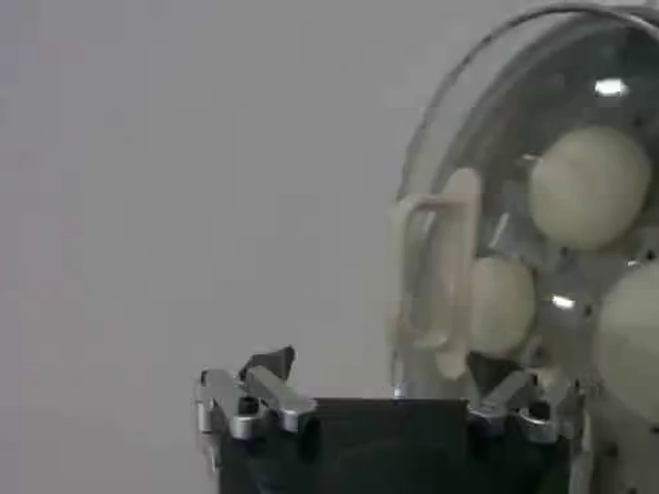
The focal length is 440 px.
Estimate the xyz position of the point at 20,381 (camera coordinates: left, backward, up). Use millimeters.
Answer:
(376, -565, -165)

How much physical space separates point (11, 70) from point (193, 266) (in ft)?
0.969

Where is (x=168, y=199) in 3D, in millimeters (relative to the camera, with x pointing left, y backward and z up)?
(196, -557, 58)

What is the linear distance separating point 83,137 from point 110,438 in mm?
370

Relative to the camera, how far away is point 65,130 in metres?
0.533

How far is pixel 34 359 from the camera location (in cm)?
56.2

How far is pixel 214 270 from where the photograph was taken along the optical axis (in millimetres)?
568

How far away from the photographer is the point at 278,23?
0.528 metres

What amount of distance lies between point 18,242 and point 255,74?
1.130 ft

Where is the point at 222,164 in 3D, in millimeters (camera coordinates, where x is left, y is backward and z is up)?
(130, -550, 101)

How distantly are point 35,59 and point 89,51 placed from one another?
5.9cm

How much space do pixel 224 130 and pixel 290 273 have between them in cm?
19.1

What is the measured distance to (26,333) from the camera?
0.558 m

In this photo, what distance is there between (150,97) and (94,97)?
63mm

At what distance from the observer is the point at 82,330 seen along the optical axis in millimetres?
560

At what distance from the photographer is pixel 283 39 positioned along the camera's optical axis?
1.739 feet

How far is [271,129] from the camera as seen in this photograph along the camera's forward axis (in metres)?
0.546

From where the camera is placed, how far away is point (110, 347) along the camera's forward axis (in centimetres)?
56.5
